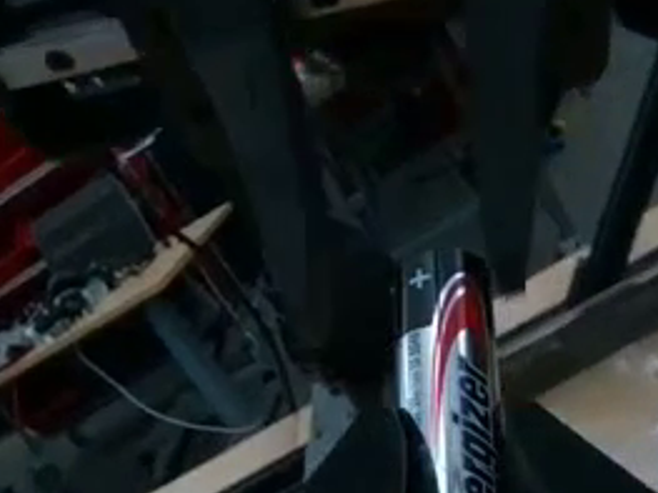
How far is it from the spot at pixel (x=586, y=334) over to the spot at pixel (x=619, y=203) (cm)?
8.9 cm
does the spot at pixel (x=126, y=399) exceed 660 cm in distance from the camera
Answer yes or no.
no
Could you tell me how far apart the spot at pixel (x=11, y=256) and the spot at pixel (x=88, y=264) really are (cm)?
48.6 cm
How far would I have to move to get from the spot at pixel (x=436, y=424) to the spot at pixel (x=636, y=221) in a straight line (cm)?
45.0 cm
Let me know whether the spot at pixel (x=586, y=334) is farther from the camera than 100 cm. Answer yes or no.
no
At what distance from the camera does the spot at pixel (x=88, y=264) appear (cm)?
295.4 cm
